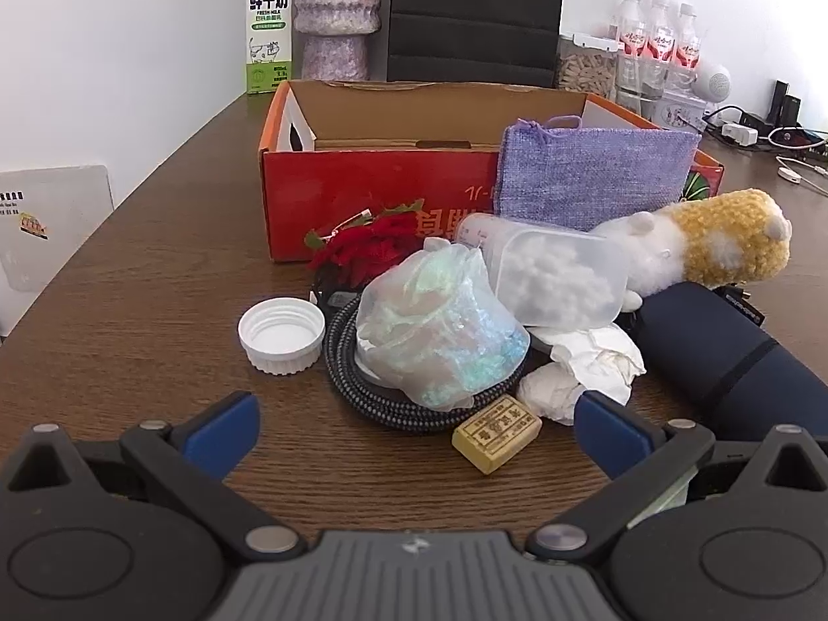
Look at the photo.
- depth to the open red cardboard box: 11.0 inches
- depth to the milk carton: 25.9 inches
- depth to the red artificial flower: 10.2 inches
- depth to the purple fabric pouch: 10.9 inches
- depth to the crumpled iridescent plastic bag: 6.7 inches
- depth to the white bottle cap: 8.8 inches
